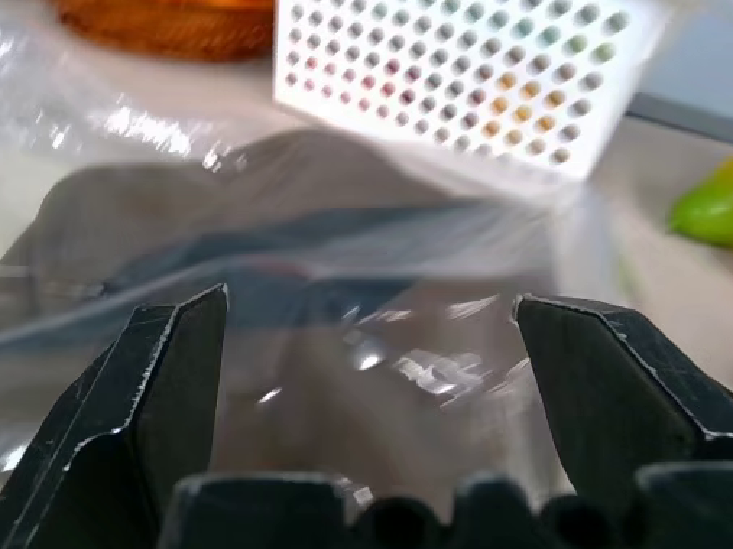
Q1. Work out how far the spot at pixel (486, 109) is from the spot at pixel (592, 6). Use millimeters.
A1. roughly 78 mm

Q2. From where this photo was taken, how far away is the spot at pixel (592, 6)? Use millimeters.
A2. It's about 308 mm away.

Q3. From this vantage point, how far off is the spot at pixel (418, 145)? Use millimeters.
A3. I'd say 384 mm.

